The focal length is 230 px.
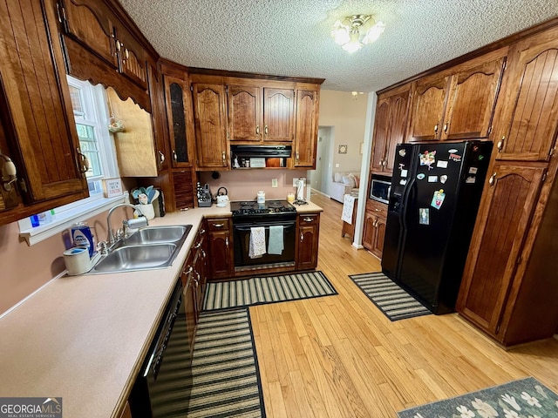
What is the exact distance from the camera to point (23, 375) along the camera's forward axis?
72cm

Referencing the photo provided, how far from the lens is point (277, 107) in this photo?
2721 millimetres

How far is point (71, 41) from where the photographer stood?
0.96m

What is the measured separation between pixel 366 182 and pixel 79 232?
3.34 metres

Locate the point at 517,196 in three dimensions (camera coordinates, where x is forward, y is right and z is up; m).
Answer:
(1.71, 1.80, 0.10)

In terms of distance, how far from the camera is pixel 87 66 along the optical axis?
3.51 ft

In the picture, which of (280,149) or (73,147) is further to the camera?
(280,149)

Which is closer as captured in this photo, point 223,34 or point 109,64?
point 109,64

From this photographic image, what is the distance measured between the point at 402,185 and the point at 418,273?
0.98 meters

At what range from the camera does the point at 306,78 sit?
269 cm

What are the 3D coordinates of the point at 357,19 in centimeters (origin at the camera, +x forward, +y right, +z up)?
(146, 51, 123)

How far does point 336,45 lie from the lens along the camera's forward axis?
186cm

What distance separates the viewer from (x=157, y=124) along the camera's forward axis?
6.93 feet

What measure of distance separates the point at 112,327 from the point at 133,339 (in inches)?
5.3

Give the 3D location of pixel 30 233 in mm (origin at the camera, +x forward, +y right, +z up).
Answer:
(1087, -1193, -119)

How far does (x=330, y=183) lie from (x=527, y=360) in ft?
19.7

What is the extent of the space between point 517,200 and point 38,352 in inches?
113

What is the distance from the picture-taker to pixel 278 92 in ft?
8.82

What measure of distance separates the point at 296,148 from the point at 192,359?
7.85 ft

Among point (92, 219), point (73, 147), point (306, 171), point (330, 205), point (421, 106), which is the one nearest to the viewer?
point (73, 147)

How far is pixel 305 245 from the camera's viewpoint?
288 cm

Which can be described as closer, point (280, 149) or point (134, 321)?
point (134, 321)

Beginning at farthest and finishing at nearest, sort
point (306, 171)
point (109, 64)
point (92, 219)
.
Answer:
point (306, 171) → point (92, 219) → point (109, 64)
